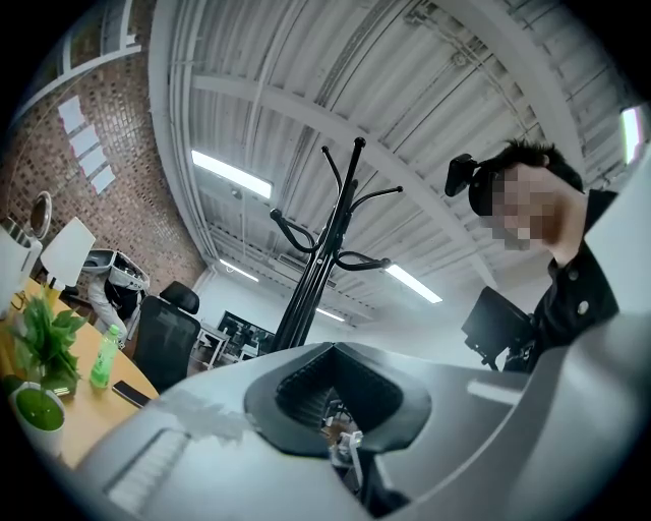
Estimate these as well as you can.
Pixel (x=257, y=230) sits 305.4 centimeters from the camera.
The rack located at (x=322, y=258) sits 30.0 centimeters from the camera.
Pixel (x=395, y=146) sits 125.7 centimeters from the camera.
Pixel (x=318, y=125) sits 109.5 centimeters from the camera.
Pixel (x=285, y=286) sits 503.3 centimeters from the camera.
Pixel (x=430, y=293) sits 203.0 centimeters from the camera.
